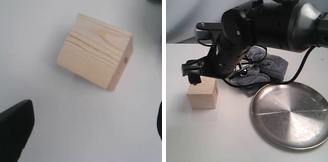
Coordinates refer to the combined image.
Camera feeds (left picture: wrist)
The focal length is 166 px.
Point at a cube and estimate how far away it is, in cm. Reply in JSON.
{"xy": [96, 51], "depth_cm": 21.1}
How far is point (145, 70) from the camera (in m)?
0.27
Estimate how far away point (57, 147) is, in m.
0.29
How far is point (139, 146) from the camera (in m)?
0.26
